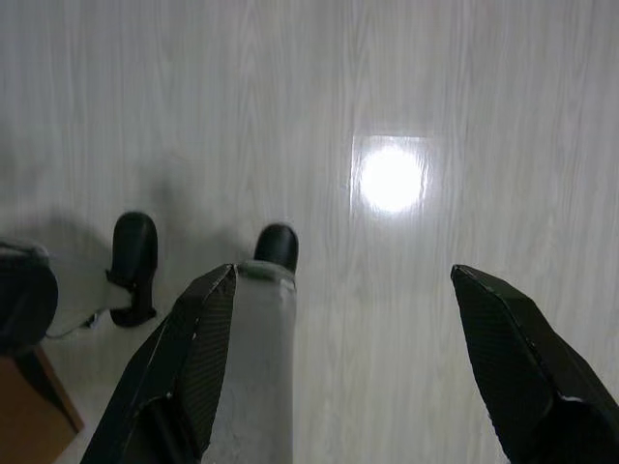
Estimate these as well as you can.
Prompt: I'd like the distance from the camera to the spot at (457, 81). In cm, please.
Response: 62.6

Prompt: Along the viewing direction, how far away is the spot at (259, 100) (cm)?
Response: 62.7

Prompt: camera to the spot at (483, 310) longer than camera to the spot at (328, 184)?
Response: no

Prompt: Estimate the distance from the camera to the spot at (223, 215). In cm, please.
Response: 64.0

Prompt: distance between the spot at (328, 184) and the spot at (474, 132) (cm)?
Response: 24.7

